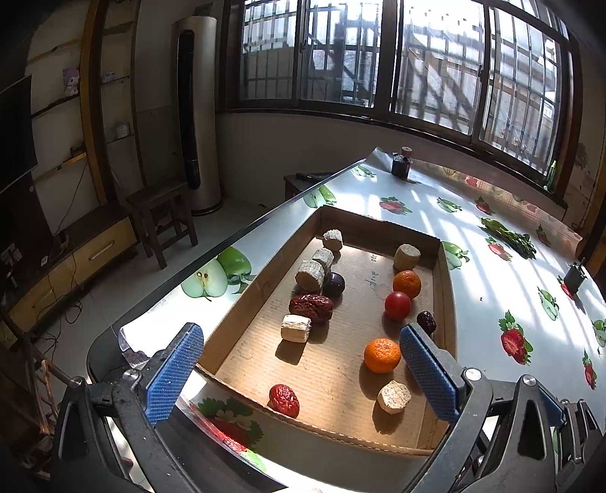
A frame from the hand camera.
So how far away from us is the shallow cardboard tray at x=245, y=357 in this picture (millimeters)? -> Close to 198 mm.
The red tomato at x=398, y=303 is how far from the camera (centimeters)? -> Estimated at 23 cm.
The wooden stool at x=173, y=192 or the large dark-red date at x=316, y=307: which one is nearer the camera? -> Should be the large dark-red date.
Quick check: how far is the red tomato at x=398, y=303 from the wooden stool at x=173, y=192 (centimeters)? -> 141 cm
